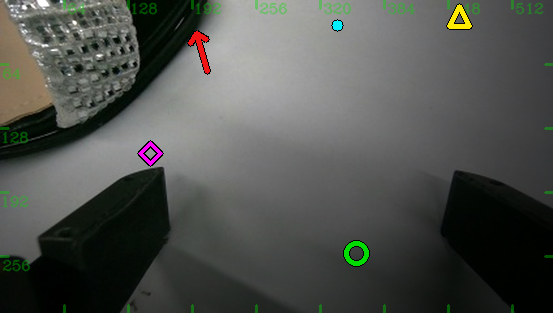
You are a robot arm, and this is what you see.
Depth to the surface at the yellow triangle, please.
14.3 cm.

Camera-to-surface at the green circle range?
9.4 cm.

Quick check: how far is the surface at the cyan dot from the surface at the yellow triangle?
6.3 cm.

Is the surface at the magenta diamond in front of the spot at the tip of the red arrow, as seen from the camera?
Yes.

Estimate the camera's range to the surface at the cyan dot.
14.0 cm.

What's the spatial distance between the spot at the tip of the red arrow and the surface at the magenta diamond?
6.5 cm.

